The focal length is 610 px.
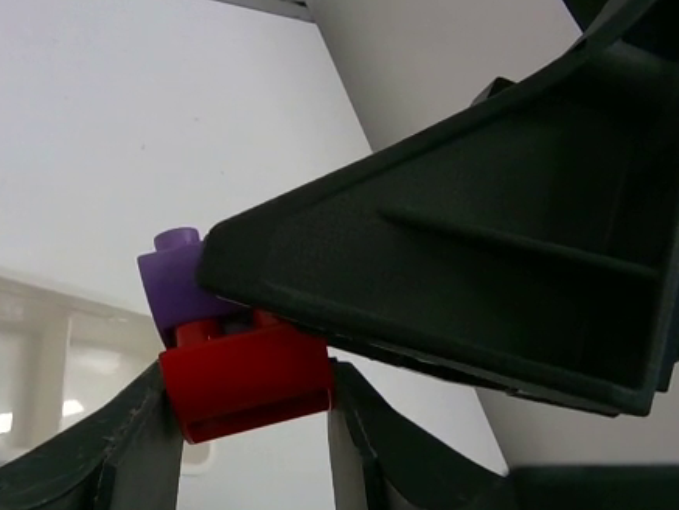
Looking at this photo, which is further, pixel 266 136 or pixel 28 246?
pixel 266 136

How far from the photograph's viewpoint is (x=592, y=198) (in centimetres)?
12.3

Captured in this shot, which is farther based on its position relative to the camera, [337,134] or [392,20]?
[392,20]

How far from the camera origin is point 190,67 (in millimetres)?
578

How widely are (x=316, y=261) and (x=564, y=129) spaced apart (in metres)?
0.055

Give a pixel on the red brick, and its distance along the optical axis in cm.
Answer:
(246, 380), 11.4 cm

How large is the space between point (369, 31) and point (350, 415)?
2.597ft

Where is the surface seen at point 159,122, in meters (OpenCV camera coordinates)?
(-0.155, -0.114, 0.518)

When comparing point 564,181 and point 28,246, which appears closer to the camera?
point 564,181

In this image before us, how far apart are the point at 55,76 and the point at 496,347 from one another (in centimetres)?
44.1

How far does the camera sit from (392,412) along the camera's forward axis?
0.106 meters

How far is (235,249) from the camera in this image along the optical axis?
11.2cm

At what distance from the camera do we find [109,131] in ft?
1.544

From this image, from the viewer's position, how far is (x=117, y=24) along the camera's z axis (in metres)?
0.524

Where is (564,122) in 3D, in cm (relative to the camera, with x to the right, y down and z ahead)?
(4.3, -2.6, 12.4)

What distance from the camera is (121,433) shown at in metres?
0.093

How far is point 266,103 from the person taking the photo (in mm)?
651

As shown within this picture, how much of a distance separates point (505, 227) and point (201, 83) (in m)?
0.515
